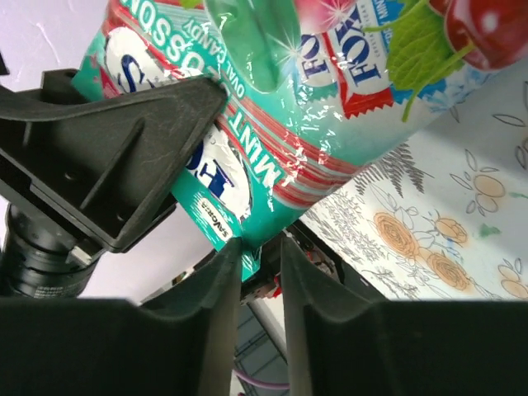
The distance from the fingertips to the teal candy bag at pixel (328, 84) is 7.7 centimeters.
